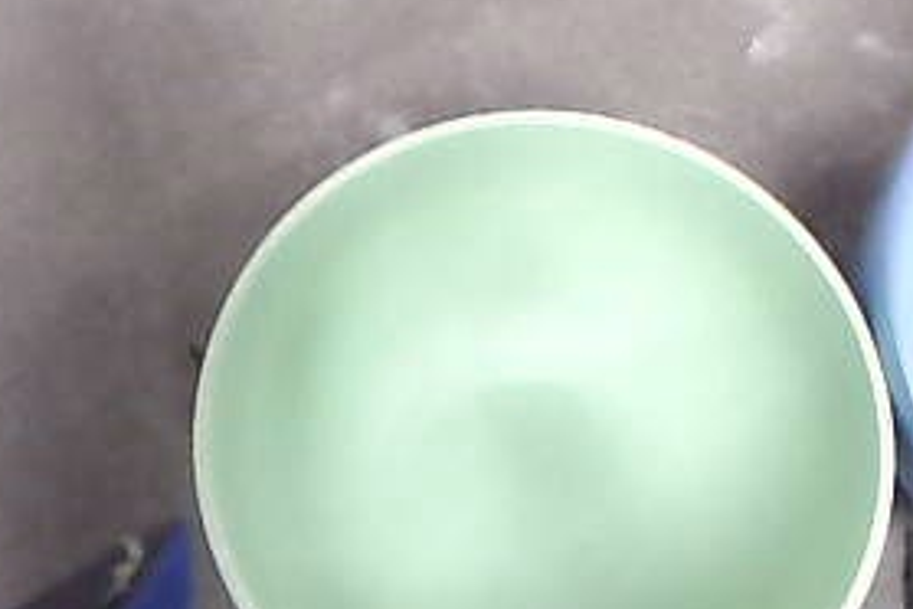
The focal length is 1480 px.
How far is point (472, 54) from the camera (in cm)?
44.7
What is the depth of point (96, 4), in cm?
44.4
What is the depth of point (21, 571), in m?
0.38
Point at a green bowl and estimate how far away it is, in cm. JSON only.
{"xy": [544, 440], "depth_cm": 39.1}
